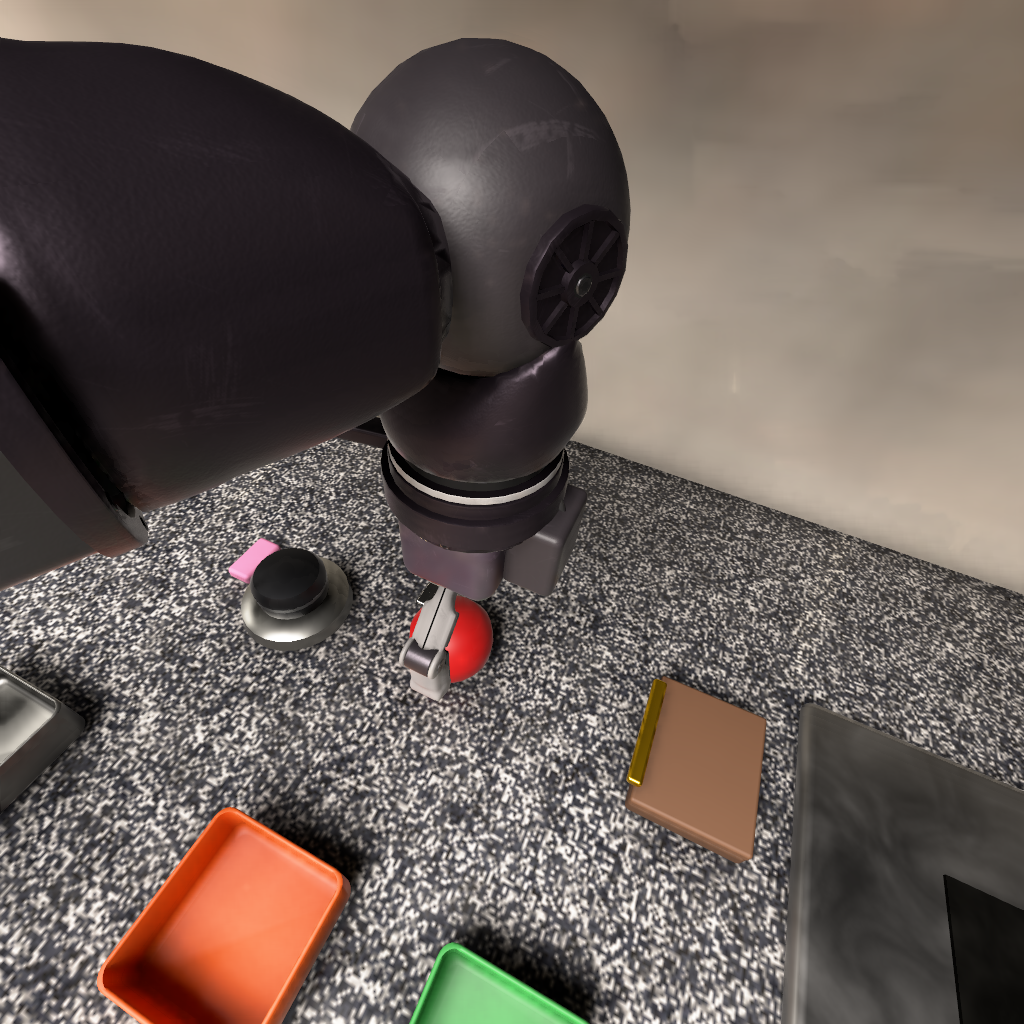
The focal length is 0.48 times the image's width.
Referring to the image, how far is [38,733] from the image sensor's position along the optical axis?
371 mm

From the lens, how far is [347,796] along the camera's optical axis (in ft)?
1.292

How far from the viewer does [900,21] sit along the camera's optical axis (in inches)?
13.77

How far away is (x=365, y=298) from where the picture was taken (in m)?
0.087

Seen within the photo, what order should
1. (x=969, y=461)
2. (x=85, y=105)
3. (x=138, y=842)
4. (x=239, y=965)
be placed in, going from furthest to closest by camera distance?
(x=969, y=461) > (x=138, y=842) > (x=239, y=965) > (x=85, y=105)

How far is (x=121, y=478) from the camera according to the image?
8.0 cm

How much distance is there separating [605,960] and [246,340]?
1.403 ft

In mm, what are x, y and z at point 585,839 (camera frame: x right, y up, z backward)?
(55, -245, -387)

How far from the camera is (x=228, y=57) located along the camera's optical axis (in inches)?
21.82

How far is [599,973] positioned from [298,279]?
0.432 meters

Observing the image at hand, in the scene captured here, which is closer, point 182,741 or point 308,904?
point 308,904

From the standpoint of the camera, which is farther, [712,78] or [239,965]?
[712,78]

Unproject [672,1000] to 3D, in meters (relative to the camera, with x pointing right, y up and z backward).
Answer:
(0.103, -0.312, -0.330)

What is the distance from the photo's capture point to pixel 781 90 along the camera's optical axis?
1.298ft

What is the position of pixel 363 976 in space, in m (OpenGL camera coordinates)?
(-0.094, -0.293, -0.327)

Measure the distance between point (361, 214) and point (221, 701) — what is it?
0.463 meters

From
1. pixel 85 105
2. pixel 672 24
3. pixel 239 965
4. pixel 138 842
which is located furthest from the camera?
pixel 672 24

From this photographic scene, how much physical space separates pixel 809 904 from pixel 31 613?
0.680 m

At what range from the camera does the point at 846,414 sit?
53.3 centimetres

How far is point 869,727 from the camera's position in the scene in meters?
0.449

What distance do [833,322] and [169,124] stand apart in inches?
21.79

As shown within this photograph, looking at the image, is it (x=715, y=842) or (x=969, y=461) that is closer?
(x=715, y=842)

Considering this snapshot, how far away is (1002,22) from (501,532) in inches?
18.94
